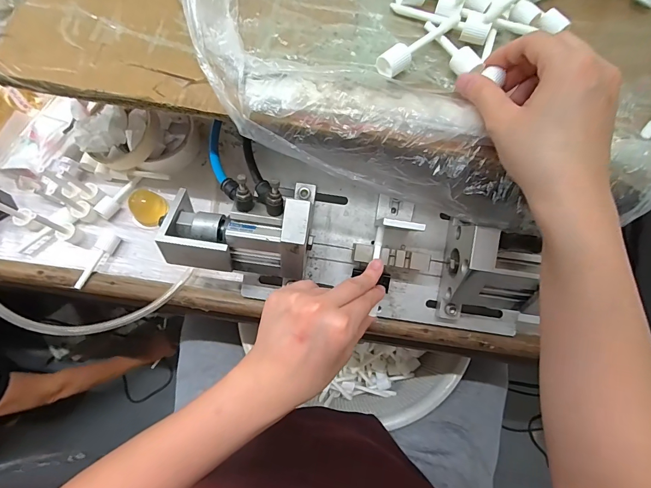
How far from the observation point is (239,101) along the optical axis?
0.833ft

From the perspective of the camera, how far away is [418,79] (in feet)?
0.913

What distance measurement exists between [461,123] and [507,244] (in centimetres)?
11.2

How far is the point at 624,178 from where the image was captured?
248mm

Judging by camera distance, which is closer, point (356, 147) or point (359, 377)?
point (356, 147)

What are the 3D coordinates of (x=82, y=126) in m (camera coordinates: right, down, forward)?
(-0.258, -0.125, 0.377)

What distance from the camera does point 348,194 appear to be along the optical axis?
355mm

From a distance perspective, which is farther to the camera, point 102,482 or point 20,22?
point 20,22

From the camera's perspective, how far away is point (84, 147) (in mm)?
374

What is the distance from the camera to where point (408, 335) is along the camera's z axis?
0.366 meters

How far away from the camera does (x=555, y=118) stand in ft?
0.663

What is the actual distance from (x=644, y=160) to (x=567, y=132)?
96 mm

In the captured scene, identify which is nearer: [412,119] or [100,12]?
[412,119]

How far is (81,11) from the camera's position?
11.77 inches

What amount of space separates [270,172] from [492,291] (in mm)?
236

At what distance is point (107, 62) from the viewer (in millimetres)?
284

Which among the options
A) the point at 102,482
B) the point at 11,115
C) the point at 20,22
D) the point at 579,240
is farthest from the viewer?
the point at 11,115

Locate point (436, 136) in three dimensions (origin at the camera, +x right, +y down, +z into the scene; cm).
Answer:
(7.7, -7.5, 24.8)

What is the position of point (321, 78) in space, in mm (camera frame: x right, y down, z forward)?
(-3, -122, 262)

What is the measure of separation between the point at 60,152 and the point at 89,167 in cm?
3.2

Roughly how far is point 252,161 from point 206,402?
0.205m

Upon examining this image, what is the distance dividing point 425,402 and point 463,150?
0.403m

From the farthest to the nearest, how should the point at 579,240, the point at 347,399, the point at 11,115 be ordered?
1. the point at 347,399
2. the point at 11,115
3. the point at 579,240
